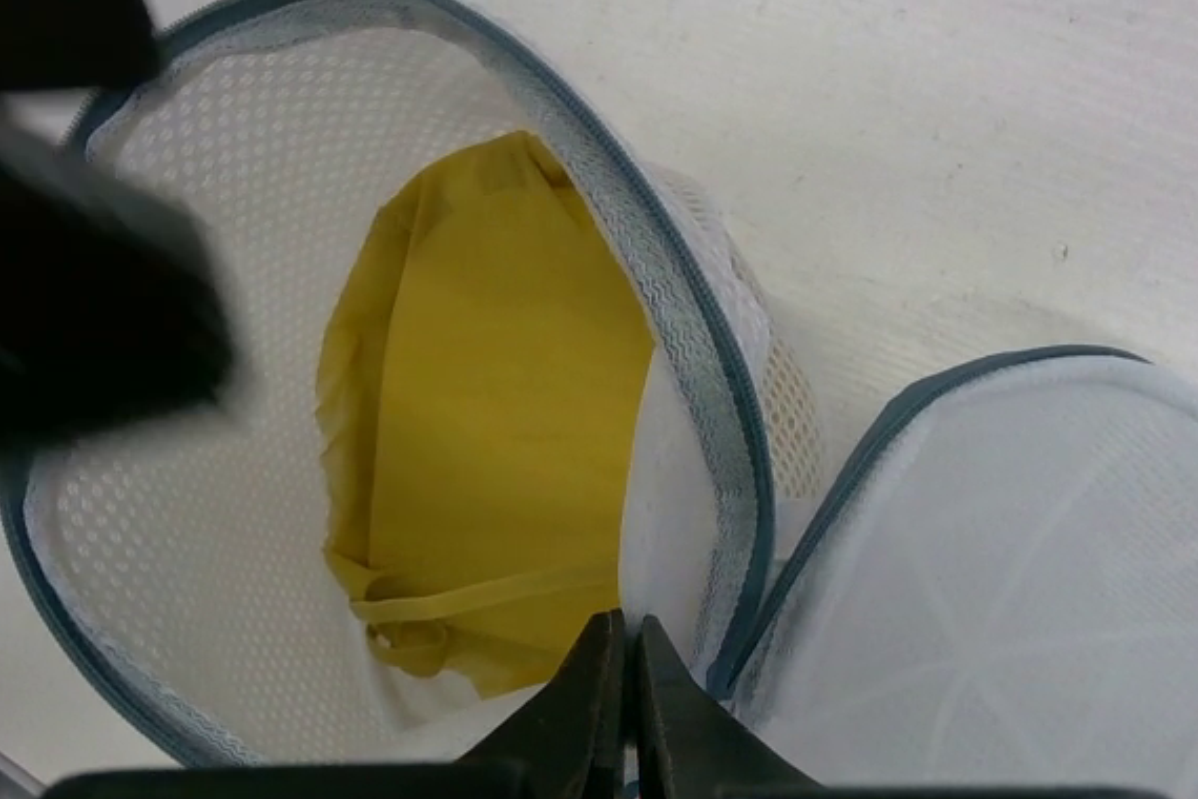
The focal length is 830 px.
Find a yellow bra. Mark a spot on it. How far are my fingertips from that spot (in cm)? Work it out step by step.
Where the fingertips would meet: at (627, 611), depth ≈ 14.9 cm
Yellow bra: at (484, 360), depth ≈ 22.8 cm
Forward = object depth − fingertip depth = 22.8 − 14.9 = 7.9 cm
Right of the fingertips ≈ -4.0 cm
Down from the fingertips ≈ -5.9 cm
Straight-line distance = √(forward² + right² + down²) = √(7.9² + (-4.0)² + (-5.9)²) = 10.6 cm
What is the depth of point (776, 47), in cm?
25.3
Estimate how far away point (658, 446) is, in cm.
14.5
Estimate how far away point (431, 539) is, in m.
0.23
